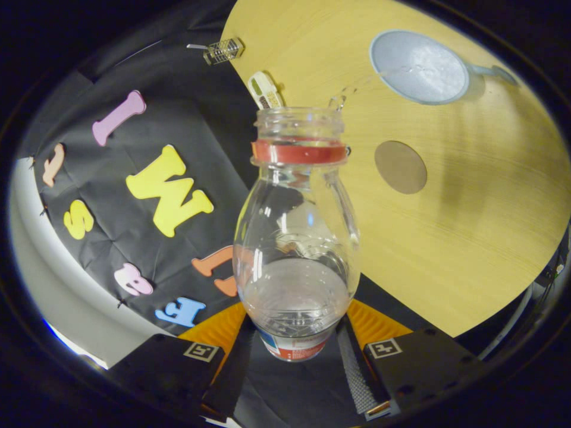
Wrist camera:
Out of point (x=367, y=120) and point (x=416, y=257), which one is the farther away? Point (x=416, y=257).
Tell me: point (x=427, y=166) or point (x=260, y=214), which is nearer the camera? Point (x=260, y=214).
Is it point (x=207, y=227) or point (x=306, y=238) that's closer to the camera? Point (x=306, y=238).
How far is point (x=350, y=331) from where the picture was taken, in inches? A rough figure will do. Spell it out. Three inches.
